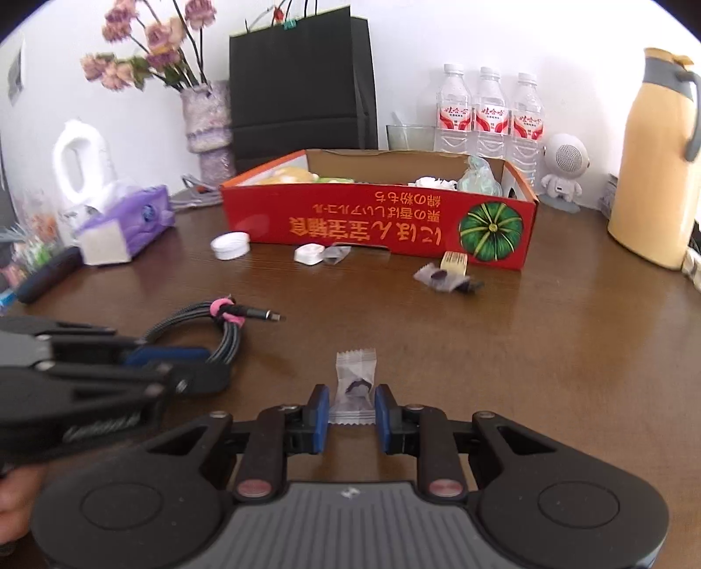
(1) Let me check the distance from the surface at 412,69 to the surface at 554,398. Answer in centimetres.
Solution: 57.1 cm
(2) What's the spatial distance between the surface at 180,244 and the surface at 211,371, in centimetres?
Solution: Roughly 29.4 cm in a straight line.
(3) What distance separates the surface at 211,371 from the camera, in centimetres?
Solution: I'd say 17.2 cm.
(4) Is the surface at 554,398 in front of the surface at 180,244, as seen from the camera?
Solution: yes
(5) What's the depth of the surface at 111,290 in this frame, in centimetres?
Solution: The camera is 30.8 cm from the surface at 111,290.
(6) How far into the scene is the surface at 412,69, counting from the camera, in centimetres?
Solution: Estimated at 45.6 cm.
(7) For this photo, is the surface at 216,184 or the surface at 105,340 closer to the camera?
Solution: That would be the surface at 105,340.
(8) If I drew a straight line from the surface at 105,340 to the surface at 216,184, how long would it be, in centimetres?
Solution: Estimated: 57.1 cm.
